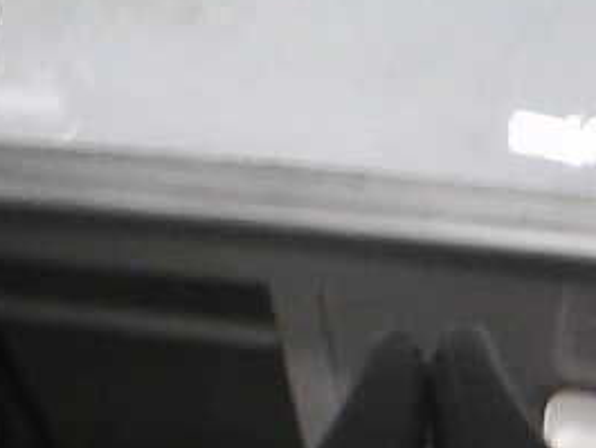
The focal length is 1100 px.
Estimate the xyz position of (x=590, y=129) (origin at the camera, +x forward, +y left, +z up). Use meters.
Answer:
(0.320, -0.087, 0.028)

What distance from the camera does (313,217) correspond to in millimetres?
347

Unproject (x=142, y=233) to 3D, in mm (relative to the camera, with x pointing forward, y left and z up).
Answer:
(378, 51, -2)

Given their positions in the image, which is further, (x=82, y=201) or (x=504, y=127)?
(x=82, y=201)

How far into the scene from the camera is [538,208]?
1.073 feet

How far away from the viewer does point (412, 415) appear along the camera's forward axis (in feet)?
0.309

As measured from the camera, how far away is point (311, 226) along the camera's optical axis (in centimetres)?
34.7

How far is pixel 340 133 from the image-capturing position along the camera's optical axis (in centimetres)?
34.6

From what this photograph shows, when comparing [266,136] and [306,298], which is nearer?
[266,136]

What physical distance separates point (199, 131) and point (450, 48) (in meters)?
0.087

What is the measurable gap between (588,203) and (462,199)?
3.8 centimetres

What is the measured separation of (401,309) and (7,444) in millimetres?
252

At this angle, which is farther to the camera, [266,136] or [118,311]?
[118,311]

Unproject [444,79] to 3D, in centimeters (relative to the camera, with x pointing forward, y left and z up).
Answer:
(33.3, -4.5, 4.4)

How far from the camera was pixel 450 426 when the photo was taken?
9.1 cm

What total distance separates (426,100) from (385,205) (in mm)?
35

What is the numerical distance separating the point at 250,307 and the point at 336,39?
0.151m

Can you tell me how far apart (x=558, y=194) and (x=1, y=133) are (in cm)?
18.8

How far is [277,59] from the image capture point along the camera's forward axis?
1.148ft

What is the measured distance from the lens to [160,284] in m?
0.471

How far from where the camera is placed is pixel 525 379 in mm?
446

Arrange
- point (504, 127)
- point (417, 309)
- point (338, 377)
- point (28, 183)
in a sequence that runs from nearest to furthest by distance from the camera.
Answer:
1. point (504, 127)
2. point (28, 183)
3. point (417, 309)
4. point (338, 377)

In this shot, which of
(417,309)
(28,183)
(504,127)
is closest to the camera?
(504,127)
